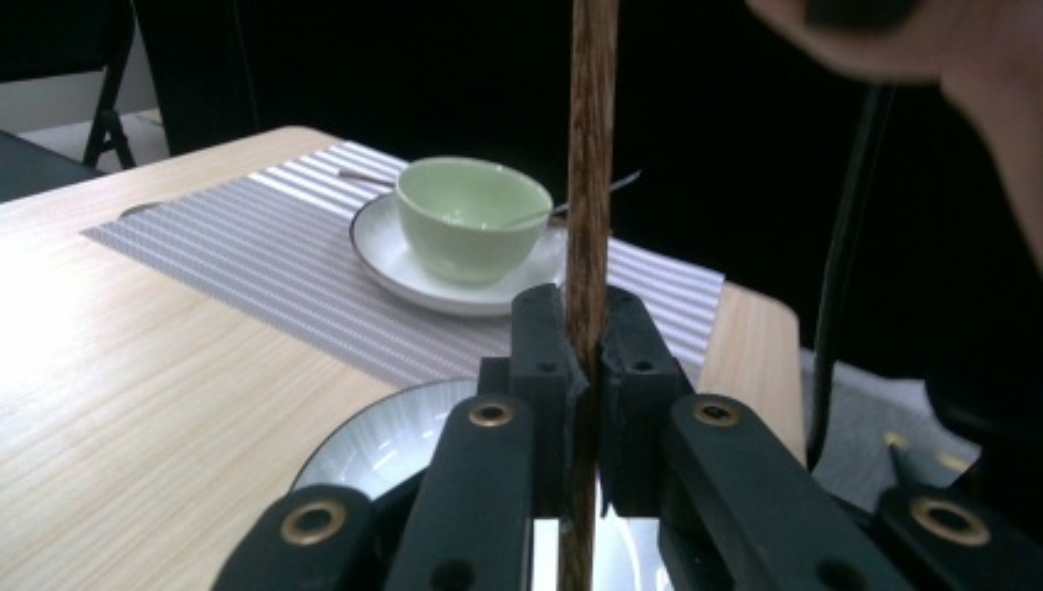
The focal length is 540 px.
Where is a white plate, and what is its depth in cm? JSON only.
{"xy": [466, 301], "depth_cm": 37.3}
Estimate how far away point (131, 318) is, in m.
0.329
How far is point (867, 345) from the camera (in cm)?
123.7
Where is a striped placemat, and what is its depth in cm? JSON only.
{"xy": [247, 240], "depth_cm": 42.3}
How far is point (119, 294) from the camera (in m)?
0.344
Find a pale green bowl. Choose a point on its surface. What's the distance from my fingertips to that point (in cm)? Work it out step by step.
Where the fingertips would meet: at (568, 330), depth ≈ 11.4 cm
Pale green bowl: at (466, 198), depth ≈ 45.8 cm
Ahead = object depth - fingertip depth = 45.8 - 11.4 = 34.4 cm
Right of the fingertips ≈ -5.8 cm
Down from the fingertips ≈ -9.0 cm
Distance = √(ahead² + right² + down²) = √(34.4² + (-5.8)² + (-9.0)²) = 36.0 cm
